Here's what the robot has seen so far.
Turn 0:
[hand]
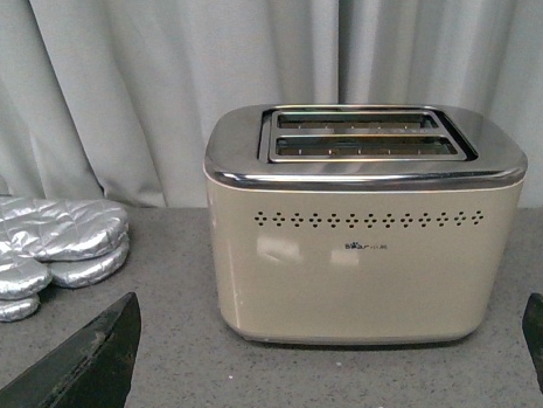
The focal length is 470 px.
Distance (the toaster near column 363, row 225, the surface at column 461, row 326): 0.148m
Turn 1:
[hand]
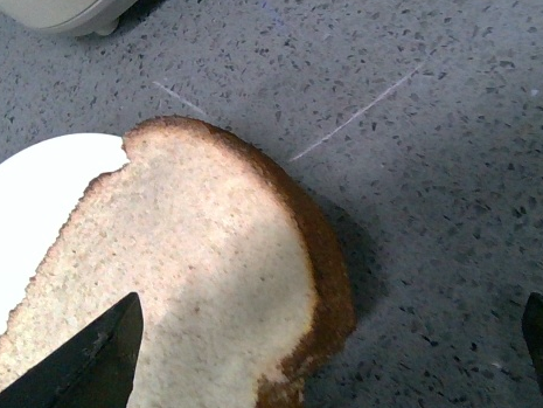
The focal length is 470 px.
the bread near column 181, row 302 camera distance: 0.123m
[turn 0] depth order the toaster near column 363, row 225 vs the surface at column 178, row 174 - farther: the surface at column 178, row 174
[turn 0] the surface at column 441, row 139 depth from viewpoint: 0.377m
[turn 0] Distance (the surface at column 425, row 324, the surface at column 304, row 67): 0.325m
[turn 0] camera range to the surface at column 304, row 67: 0.554m
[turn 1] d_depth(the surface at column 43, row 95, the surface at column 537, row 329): 0.130m
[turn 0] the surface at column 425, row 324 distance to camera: 0.392m
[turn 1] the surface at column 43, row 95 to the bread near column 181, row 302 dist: 0.155m
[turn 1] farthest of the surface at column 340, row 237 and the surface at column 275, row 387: the surface at column 340, row 237
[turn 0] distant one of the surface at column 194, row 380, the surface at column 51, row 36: the surface at column 51, row 36
